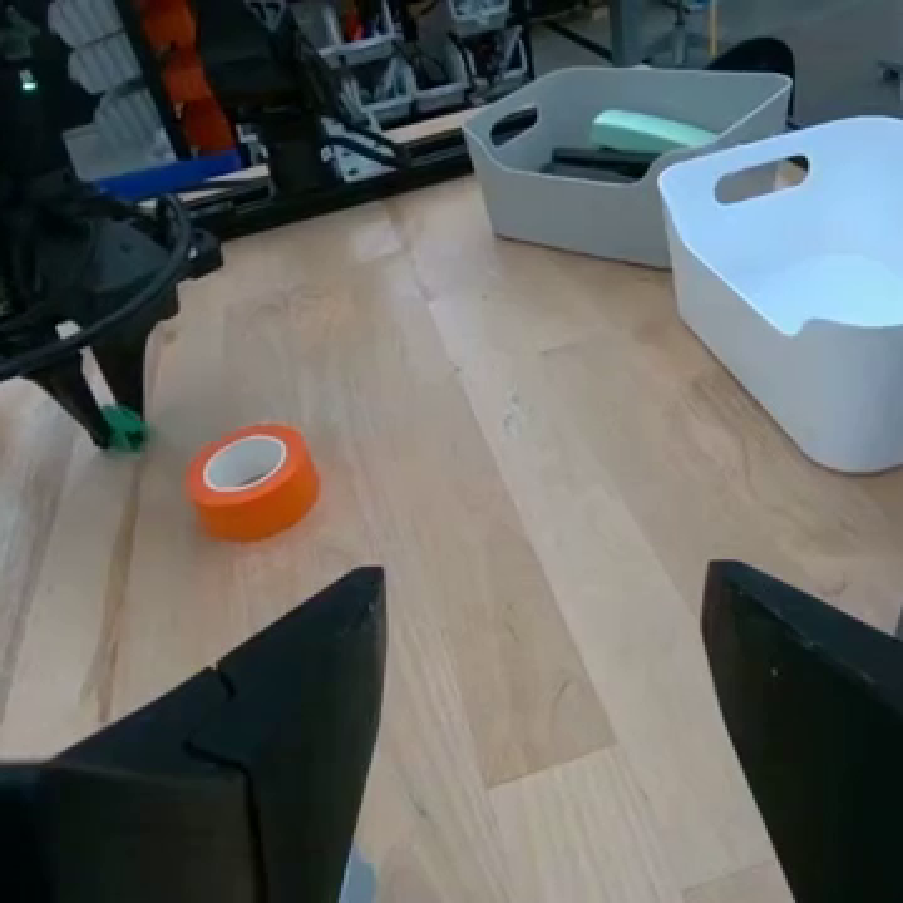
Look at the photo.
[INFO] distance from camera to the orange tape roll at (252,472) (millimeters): 408
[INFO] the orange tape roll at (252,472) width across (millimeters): 58
